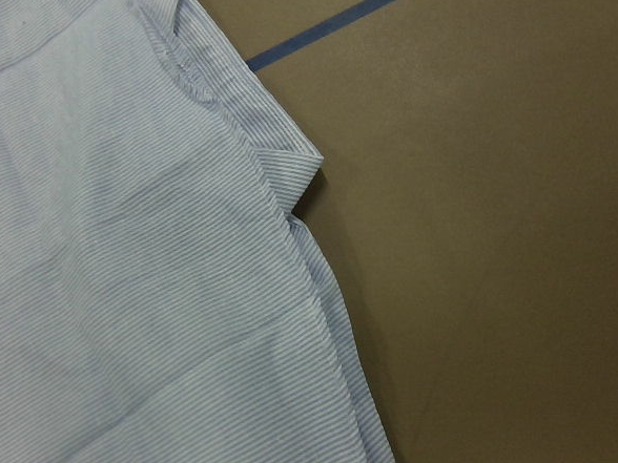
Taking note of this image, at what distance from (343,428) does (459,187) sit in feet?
0.454

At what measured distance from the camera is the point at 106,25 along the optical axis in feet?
1.069

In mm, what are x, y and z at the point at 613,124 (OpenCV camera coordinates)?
(159, -56, 252)

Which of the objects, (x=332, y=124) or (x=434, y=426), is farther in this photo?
(x=332, y=124)

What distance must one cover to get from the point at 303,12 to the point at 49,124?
0.586 ft

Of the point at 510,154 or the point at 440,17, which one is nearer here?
the point at 510,154

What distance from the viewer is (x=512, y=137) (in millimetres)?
261

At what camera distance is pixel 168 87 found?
11.79 inches

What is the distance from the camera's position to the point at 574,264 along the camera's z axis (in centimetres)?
24.0

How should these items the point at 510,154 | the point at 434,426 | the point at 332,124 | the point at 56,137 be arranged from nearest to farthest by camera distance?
the point at 434,426
the point at 510,154
the point at 332,124
the point at 56,137

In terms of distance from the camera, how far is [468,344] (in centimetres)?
24.2

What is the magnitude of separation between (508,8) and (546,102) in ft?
0.203

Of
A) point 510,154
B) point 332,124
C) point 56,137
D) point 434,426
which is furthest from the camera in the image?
point 56,137

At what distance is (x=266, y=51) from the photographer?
30.5cm

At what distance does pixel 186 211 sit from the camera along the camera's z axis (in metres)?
0.280

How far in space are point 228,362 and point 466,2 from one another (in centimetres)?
24.4

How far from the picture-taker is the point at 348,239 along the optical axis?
26.8 cm

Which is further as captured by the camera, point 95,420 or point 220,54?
point 220,54

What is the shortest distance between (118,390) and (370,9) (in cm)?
26.4

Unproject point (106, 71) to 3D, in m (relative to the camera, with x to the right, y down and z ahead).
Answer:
(-0.130, -0.103, 0.315)

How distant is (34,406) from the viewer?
0.900ft

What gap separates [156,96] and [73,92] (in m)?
0.062

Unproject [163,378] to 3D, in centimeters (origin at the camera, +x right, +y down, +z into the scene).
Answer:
(-7.6, 7.7, 25.6)
